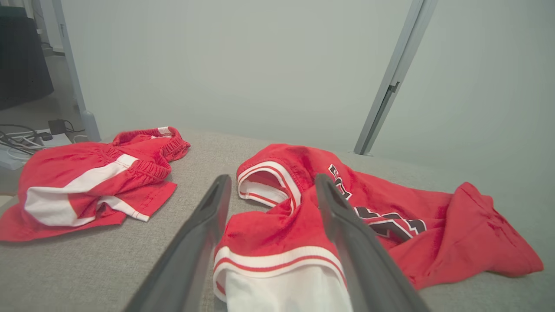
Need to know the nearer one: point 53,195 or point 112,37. Point 53,195
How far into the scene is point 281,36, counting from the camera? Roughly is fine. About 593 mm
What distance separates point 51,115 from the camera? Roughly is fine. About 1204 mm
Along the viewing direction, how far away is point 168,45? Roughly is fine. About 602 mm
